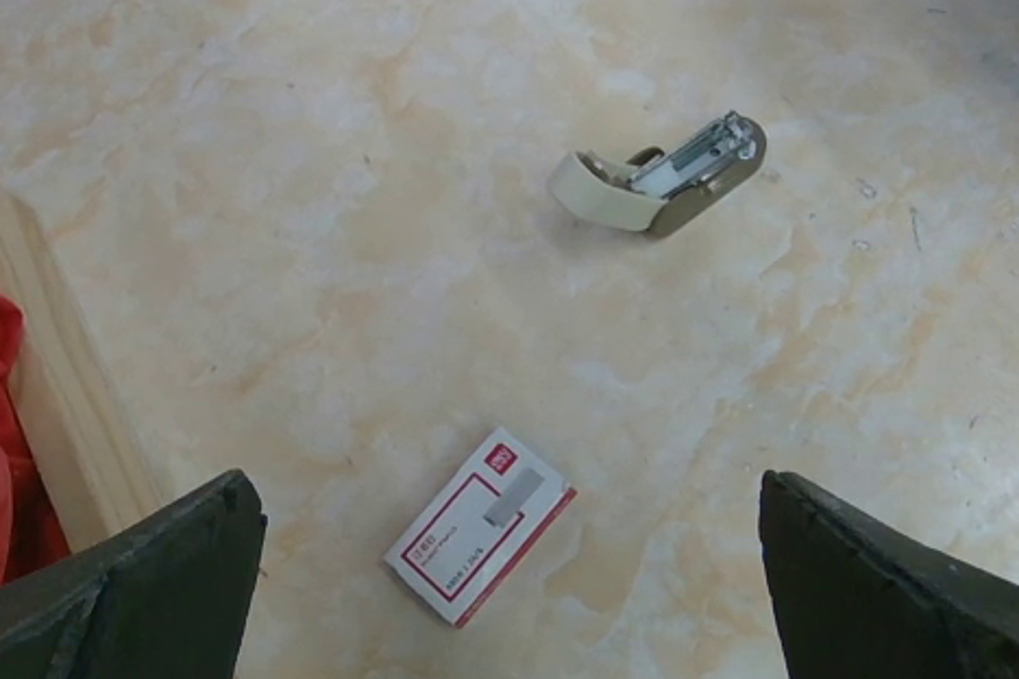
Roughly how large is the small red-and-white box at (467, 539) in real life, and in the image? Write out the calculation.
Actual size ≈ 6.7 cm
Opposite edges: (420, 594), (539, 458)
Apparent size = √((539 - 420)² + (594 - 458)²) = 181 px
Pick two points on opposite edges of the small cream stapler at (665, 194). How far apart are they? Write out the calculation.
Actual size ≈ 3.4 cm
Opposite edges: (654, 148), (674, 228)
Apparent size = √((674 - 654)² + (228 - 148)²) = 82 px
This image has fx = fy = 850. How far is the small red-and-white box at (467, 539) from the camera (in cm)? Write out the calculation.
Distance = focal length · actual size / apparent size = 850 · 6.7 / 181 = 31.5 cm
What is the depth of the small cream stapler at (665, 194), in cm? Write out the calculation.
Distance = focal length · actual size / apparent size = 850 · 3.4 / 82 = 35.2 cm
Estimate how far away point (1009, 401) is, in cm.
31.2
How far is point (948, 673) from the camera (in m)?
0.084
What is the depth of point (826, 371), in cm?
32.7
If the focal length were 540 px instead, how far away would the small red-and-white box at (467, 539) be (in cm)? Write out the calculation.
Distance = focal length · actual size / apparent size = 540 · 6.7 / 181 = 20.0 cm
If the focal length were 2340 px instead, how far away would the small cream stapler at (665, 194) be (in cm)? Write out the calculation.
Distance = focal length · actual size / apparent size = 2340 · 3.4 / 82 = 97.0 cm
